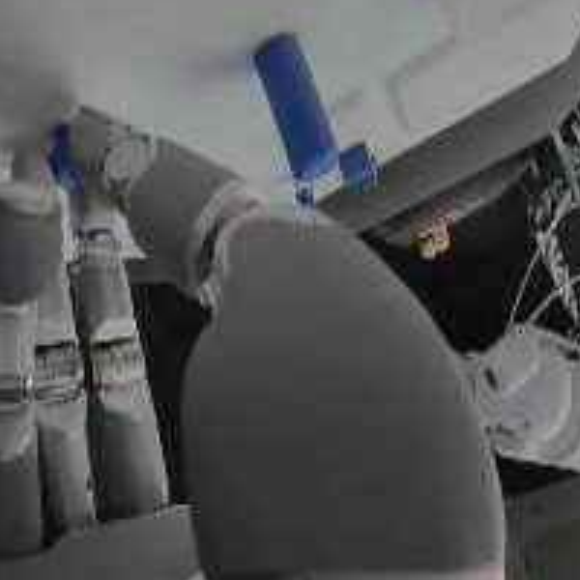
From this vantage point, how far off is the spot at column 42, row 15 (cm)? 7.4 cm
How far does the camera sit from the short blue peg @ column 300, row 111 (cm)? 11.9 cm
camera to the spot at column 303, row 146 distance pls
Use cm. 11.9 cm
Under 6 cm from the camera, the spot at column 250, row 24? no
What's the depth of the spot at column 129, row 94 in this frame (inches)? 4.6 in
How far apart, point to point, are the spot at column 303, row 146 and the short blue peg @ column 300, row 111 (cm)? 0.9 cm
